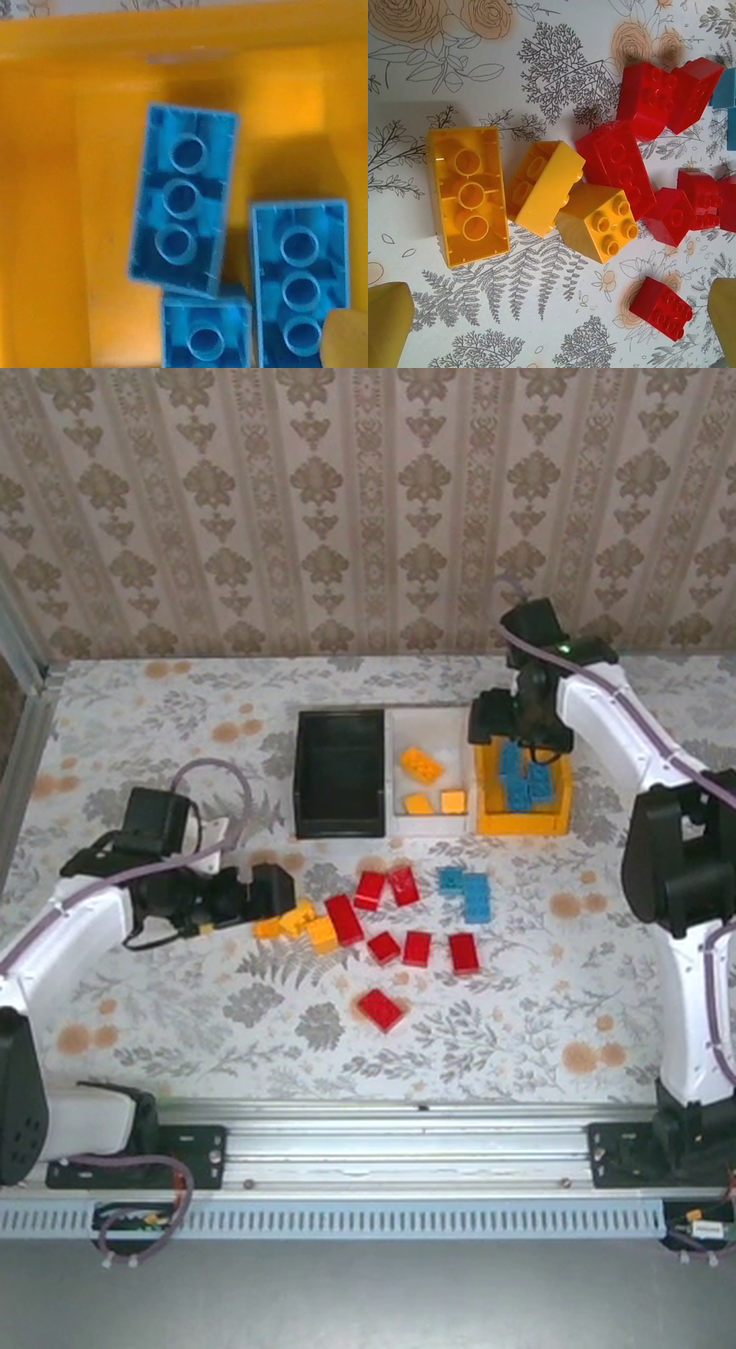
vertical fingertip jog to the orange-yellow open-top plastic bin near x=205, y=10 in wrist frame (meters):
up 0.061
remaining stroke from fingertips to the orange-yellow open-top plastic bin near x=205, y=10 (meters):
0.036
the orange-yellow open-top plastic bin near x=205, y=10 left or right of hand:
right
